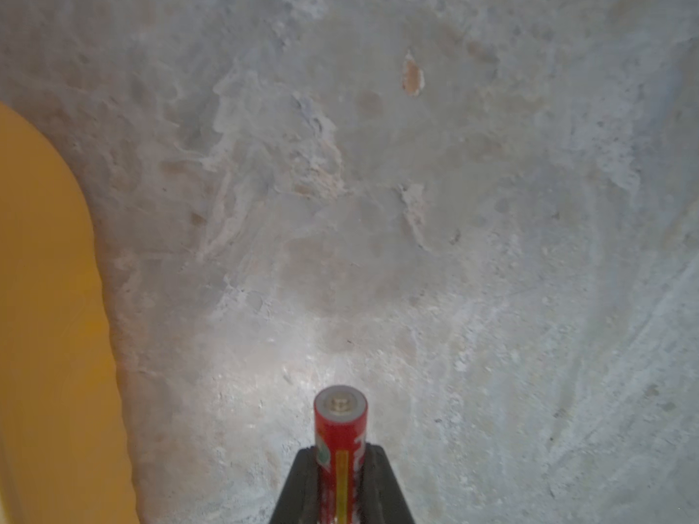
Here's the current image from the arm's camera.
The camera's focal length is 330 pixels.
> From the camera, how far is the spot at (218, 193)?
Close to 11.8 cm.
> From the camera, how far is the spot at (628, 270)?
Close to 14.0 cm.
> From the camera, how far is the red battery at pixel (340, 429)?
Close to 8.1 cm.
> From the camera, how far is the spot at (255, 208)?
Close to 12.1 cm.
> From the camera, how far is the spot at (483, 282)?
Close to 13.6 cm.
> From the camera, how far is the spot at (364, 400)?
Close to 8.6 cm.
